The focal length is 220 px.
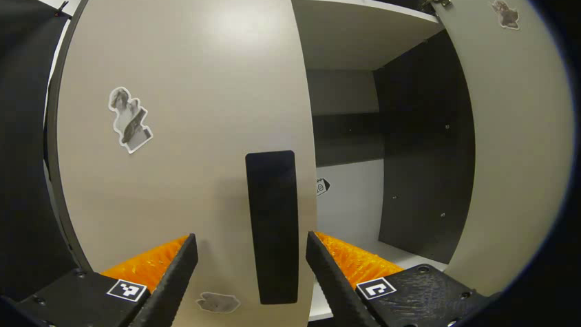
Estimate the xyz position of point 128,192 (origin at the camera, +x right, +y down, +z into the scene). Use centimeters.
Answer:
(-13.7, 3.3, 15.2)

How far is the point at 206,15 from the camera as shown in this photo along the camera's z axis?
5.78 inches

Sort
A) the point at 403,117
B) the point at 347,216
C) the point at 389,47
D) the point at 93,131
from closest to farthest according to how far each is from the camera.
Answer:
the point at 93,131 < the point at 389,47 < the point at 403,117 < the point at 347,216

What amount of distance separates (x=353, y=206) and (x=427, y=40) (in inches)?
16.09

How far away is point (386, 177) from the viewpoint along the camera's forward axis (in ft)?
1.53

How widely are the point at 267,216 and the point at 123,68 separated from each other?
19.3 centimetres

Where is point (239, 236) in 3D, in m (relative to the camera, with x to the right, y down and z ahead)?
(-0.042, 0.072, 0.177)

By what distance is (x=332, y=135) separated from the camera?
1.483 ft

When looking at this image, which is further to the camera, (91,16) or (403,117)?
(403,117)

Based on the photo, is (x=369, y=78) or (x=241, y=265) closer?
(x=241, y=265)

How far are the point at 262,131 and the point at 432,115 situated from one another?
0.948 ft

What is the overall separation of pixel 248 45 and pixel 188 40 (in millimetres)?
54

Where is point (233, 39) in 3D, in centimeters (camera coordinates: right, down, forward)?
(-4.6, -12.0, 15.6)

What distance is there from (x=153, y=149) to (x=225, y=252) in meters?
0.12

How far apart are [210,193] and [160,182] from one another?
0.146 ft

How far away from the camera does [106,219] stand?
14.9cm

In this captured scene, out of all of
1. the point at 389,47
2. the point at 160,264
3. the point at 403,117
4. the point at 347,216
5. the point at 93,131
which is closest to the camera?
the point at 160,264

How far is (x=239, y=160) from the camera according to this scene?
169 mm

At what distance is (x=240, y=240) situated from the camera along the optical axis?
177 mm

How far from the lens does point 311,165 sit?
0.592 feet

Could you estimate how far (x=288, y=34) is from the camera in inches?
6.51

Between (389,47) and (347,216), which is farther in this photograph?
(347,216)

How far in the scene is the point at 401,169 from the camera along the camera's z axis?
0.41 m
